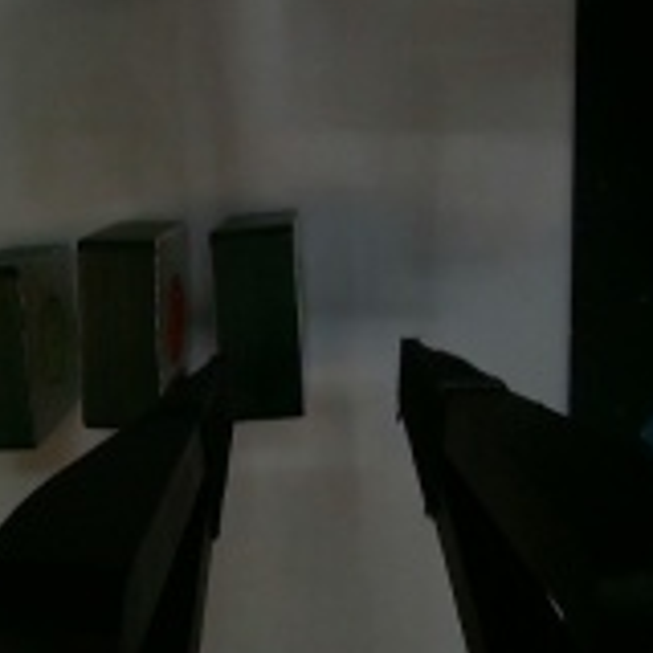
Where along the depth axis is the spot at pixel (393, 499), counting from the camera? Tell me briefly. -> The spot at pixel (393, 499) has a depth from the camera of 197mm.
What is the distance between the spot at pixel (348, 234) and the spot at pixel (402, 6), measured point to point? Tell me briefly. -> distance from the spot at pixel (348, 234) to the spot at pixel (402, 6) is roughly 50mm
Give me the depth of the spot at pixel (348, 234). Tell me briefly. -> Looking through the camera, the spot at pixel (348, 234) is about 186mm away.
